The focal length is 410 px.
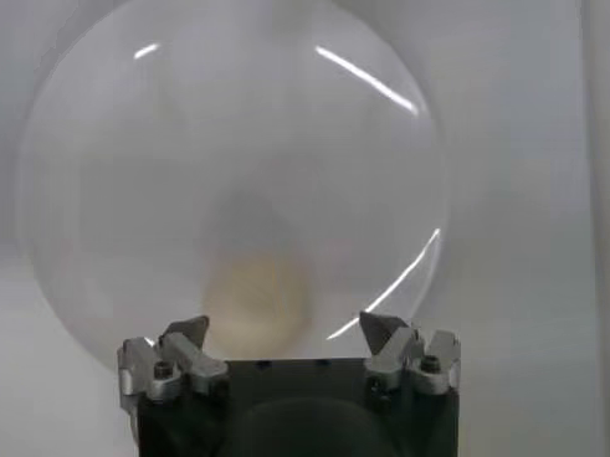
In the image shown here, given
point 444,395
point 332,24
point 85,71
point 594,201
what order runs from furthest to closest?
1. point 594,201
2. point 332,24
3. point 85,71
4. point 444,395

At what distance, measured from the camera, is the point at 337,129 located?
32.6 centimetres

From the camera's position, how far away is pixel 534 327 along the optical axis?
359 millimetres

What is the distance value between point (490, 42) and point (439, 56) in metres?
0.049

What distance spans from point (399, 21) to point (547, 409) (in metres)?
0.351

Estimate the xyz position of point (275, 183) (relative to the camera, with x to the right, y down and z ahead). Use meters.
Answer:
(-0.024, -0.035, 0.320)

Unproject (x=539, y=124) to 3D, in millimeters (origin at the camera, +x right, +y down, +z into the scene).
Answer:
(203, -90, 370)

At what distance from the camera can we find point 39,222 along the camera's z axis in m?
0.278

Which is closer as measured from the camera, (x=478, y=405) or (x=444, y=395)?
(x=444, y=395)

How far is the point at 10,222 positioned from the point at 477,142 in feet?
1.245

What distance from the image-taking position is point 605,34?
38.2 centimetres

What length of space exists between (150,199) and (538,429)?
0.372 meters

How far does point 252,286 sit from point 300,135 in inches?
4.81

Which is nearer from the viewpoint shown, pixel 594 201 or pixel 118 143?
pixel 118 143

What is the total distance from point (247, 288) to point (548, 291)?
25.8 centimetres

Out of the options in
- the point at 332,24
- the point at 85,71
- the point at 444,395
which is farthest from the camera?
the point at 332,24

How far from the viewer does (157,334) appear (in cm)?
29.8

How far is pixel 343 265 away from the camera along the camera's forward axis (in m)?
0.325

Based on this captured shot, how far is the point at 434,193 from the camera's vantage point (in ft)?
1.108

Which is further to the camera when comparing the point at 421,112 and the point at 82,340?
the point at 421,112

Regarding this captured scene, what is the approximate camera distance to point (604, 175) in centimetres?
37.8

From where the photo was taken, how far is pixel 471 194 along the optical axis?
0.354 m

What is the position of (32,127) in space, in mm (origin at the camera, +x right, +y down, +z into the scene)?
(-192, -72, 275)
